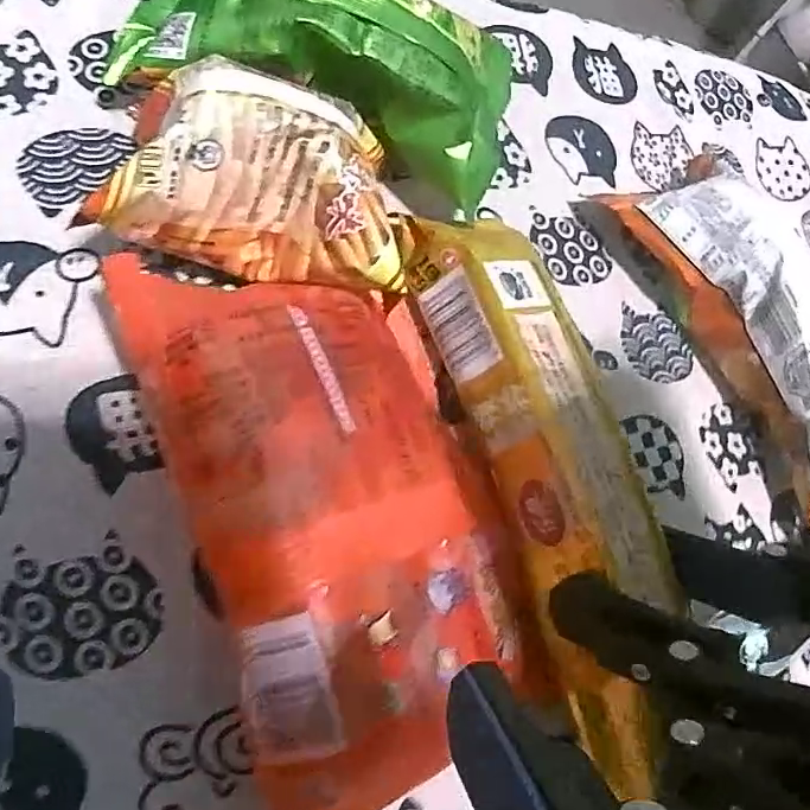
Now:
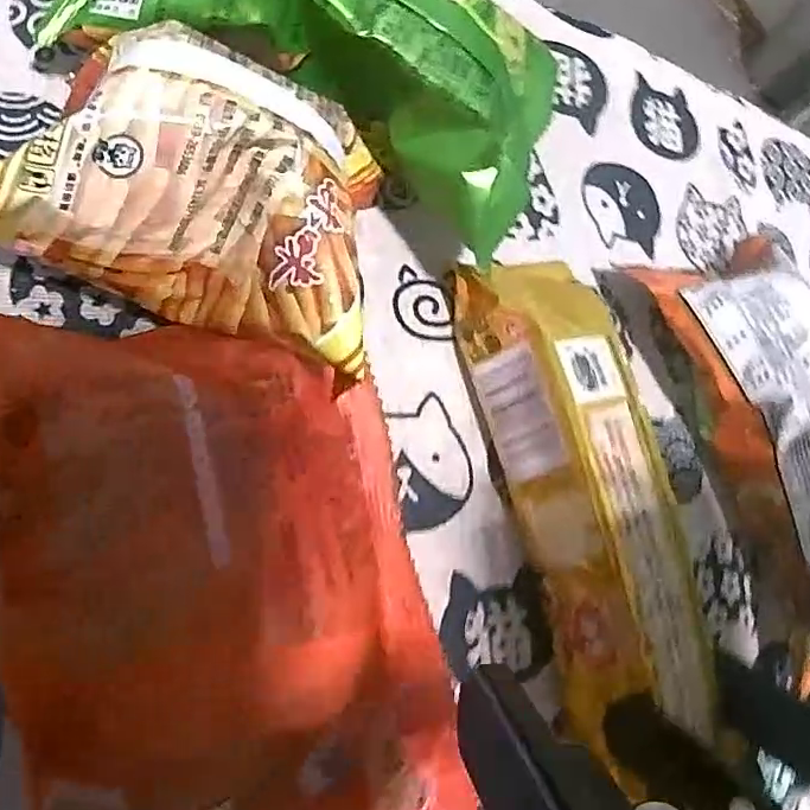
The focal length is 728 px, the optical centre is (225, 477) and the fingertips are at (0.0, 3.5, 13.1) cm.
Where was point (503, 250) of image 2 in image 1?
[489, 200]
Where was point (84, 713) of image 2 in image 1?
[268, 564]
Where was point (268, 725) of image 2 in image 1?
[401, 555]
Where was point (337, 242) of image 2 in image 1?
[370, 197]
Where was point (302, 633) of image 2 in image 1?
[410, 482]
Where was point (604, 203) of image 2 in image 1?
[566, 149]
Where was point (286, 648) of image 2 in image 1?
[401, 494]
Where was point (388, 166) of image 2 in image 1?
[388, 149]
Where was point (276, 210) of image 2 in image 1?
[323, 180]
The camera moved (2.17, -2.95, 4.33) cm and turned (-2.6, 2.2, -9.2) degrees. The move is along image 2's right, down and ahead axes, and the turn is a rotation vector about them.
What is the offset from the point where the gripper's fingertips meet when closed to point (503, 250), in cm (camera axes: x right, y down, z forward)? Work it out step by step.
In image 1: (489, 200)
Lens distortion: too large to triangulate
Estimated depth: about 20.2 cm
Right of the camera: about 8.5 cm
Down from the camera: about -6.9 cm
Offset = (right, down, depth) - fingertips = (8.5, -6.9, 20.2) - (0.0, 3.5, 13.1) = (8.5, -10.4, 7.1) cm
Between the fingers? no
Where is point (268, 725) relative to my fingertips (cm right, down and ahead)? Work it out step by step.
In image 1: (401, 555)
Lens distortion: small
With the camera's turn undone = (401, 555) rotated by (2.6, -2.2, 9.2) degrees = (359, 546)
Disparity in y = 546 - 725 = -179 px
Pixels from centre = 546 - 477 = 69 px
Depth = (focal length * move down - pixels from centre * move ahead) / disparity = (728 * (-2.95) - 69 * 4.33) / (-179) = (-2147.6 - 298.77) / (-179) = -2446.37 / (-179) = 13.7 cm
Right of the camera: about 0.9 cm
Down from the camera: about 4.9 cm
Offset = (right, down, depth) - fingertips = (0.9, 4.9, 13.7) - (0.0, 3.5, 13.1) = (0.9, 1.4, 0.6) cm
Between the fingers? maybe
